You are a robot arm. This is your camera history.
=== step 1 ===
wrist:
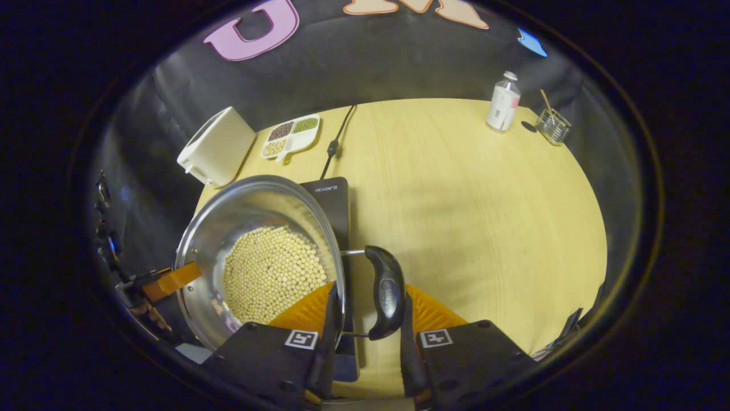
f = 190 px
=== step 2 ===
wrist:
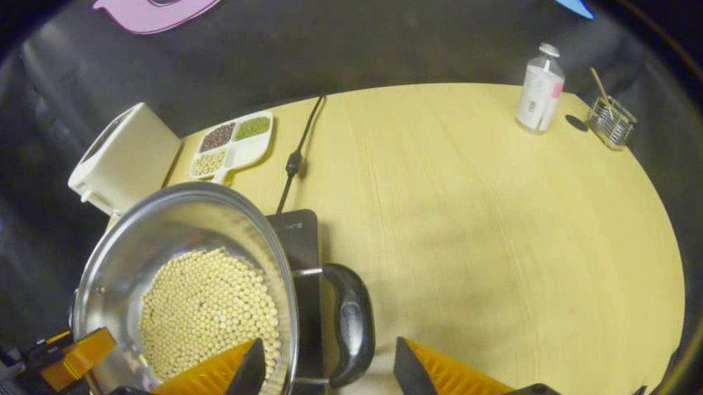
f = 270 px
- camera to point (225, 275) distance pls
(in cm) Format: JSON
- {"estimate_cm": 22.7}
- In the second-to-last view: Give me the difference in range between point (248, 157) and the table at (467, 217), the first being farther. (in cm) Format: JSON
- {"estimate_cm": 16.2}
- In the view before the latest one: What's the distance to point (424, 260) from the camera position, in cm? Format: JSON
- {"estimate_cm": 25.4}
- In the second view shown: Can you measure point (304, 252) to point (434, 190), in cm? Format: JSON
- {"estimate_cm": 19.1}
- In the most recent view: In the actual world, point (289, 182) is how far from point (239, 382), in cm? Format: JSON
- {"estimate_cm": 28.4}
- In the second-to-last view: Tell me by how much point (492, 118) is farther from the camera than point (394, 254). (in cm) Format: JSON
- {"estimate_cm": 5.1}
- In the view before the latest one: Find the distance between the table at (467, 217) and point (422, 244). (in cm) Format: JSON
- {"estimate_cm": 9.4}
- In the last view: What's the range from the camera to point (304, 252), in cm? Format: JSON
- {"estimate_cm": 24.9}
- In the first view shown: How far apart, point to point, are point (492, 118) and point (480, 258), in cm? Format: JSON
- {"estimate_cm": 37.6}
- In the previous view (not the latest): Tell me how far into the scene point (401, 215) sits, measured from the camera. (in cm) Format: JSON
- {"estimate_cm": 29.3}
